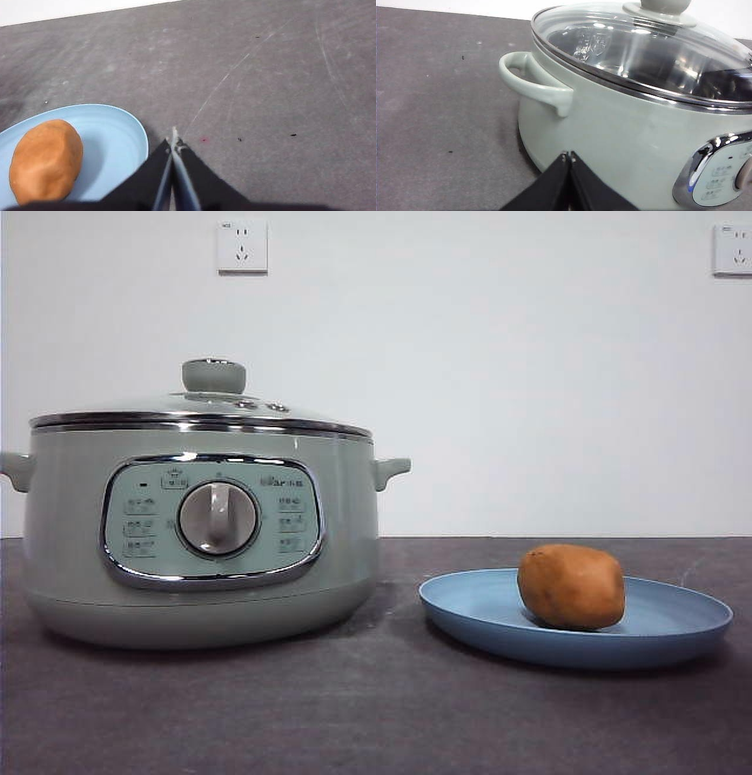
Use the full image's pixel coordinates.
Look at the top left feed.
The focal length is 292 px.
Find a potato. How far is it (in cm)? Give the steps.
Position in the image: (45, 160)
Edges: (10, 165), (82, 156)
Span in the image = sqrt((82 - 10)**2 + (165 - 156)**2) = 73 px
True span ~ 6.3 cm
Depth = focal length * true span / span in the image = 292 * 6.3 / 73 = 25.2 cm
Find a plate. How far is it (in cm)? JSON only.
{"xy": [113, 148], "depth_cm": 32.0}
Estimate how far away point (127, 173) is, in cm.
28.5
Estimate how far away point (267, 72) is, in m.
0.401
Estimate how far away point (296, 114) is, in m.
0.320
